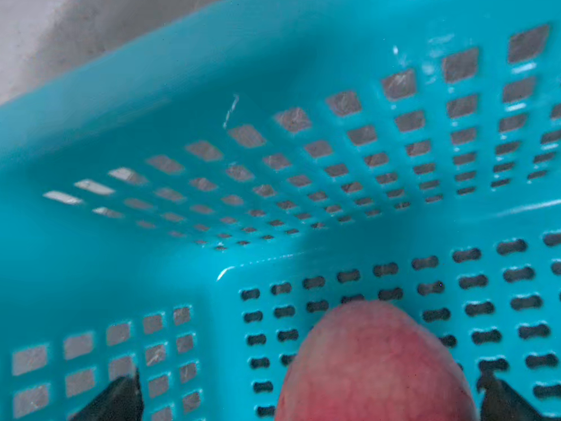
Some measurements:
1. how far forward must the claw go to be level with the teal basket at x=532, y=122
2.3cm in the pointing direction.
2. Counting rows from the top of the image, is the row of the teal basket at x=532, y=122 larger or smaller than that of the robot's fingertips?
The row number is smaller for the teal basket at x=532, y=122.
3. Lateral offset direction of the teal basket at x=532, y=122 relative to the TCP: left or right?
The teal basket at x=532, y=122? right.
